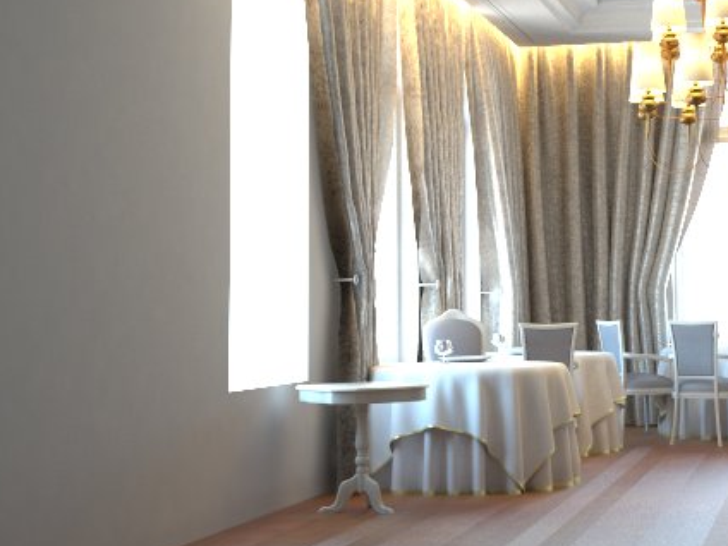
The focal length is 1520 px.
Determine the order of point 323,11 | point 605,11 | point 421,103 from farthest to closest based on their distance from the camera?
1. point 605,11
2. point 421,103
3. point 323,11

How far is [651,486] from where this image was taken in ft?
34.2

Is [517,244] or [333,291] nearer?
[333,291]

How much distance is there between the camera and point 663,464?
11891 millimetres

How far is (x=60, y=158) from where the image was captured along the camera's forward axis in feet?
23.0

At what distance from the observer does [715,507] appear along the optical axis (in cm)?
927

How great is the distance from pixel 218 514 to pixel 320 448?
1776mm

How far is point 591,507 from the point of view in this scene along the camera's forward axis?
30.9 ft

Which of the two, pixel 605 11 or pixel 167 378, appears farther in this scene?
pixel 605 11

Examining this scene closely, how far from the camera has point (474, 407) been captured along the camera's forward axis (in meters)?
10.2

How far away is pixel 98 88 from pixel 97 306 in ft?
3.40

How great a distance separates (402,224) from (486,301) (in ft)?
8.41

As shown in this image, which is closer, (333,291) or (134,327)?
(134,327)

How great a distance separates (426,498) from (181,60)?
136 inches

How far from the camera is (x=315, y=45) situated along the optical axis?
10.2 metres

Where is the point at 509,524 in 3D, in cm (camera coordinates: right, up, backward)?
(83, -142, -877)

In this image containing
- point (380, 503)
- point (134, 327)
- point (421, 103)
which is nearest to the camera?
point (134, 327)

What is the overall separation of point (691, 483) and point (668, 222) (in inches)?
219

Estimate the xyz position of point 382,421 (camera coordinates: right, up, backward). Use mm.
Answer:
(131, -1005, -10529)

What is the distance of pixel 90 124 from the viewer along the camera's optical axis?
287 inches

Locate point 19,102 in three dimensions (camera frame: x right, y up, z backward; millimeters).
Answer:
(-1472, 739, -6667)

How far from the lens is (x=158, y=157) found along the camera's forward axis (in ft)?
26.3

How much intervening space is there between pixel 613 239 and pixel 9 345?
1020 centimetres
